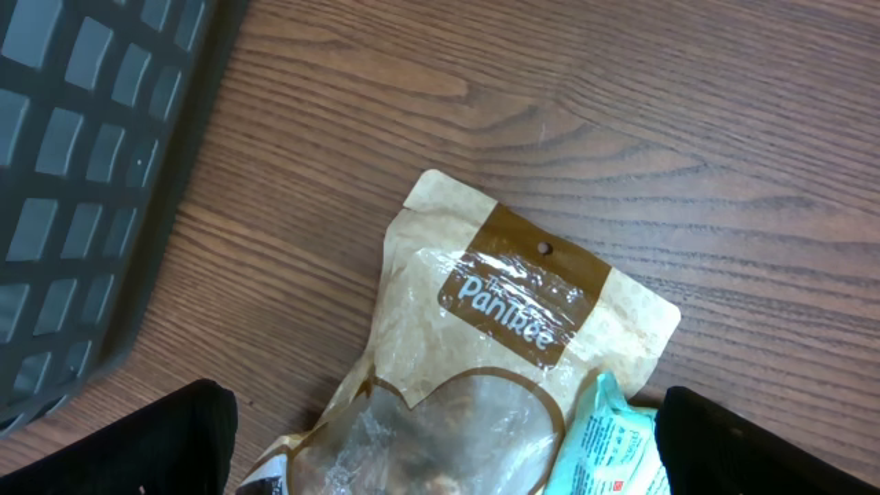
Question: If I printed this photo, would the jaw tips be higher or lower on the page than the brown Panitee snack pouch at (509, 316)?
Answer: Lower

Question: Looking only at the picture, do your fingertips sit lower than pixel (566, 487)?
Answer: No

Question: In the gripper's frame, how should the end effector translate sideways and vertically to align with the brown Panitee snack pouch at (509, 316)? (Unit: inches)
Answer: Right: 1.4 in, down: 2.3 in

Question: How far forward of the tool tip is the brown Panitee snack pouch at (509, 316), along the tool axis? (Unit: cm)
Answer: 11.6 cm

